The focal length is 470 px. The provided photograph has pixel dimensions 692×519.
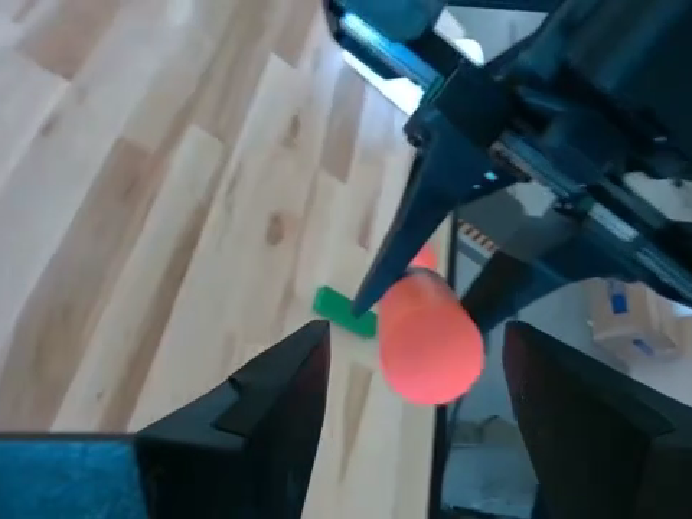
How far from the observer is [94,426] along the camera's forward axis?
321 millimetres

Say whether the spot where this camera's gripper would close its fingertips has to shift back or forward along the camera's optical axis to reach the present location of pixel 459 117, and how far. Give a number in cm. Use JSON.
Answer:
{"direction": "forward", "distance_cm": 4.2}

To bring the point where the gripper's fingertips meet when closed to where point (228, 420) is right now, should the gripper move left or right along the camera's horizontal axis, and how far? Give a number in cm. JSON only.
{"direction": "left", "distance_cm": 3.4}

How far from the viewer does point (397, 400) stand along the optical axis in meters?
0.50

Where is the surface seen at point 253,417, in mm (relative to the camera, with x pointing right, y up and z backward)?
(-12, -21, -64)

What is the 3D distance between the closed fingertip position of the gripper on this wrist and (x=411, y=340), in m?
0.03

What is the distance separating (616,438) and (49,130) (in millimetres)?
404

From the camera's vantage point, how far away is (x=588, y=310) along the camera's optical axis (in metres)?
3.27

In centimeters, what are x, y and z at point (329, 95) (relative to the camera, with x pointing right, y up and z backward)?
(-1.9, 19.8, -57.0)

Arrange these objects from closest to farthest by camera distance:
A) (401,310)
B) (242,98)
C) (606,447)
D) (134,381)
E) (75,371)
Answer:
1. (606,447)
2. (401,310)
3. (75,371)
4. (134,381)
5. (242,98)

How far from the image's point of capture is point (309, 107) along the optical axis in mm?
541

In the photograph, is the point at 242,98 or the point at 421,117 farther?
the point at 242,98

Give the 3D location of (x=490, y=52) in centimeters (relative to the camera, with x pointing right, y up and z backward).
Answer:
(23.7, 33.8, -74.7)

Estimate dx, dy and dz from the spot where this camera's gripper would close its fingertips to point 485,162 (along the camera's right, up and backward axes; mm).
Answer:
(26, 52, -40)

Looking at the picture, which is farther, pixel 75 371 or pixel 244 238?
pixel 244 238

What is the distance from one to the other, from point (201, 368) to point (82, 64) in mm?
258

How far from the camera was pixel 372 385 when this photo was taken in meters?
0.49

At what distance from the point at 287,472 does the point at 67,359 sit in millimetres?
305

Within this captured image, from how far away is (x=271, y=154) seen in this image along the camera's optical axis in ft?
1.59

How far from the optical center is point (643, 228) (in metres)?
0.16

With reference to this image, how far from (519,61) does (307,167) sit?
0.38 m

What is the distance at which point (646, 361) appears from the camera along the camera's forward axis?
11.002 feet

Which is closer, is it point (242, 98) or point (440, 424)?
point (242, 98)

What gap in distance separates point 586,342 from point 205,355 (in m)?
3.33

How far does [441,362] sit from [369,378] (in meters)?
0.36

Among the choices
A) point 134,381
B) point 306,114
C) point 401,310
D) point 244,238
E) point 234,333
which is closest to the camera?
point 401,310

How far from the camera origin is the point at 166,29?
0.45 metres
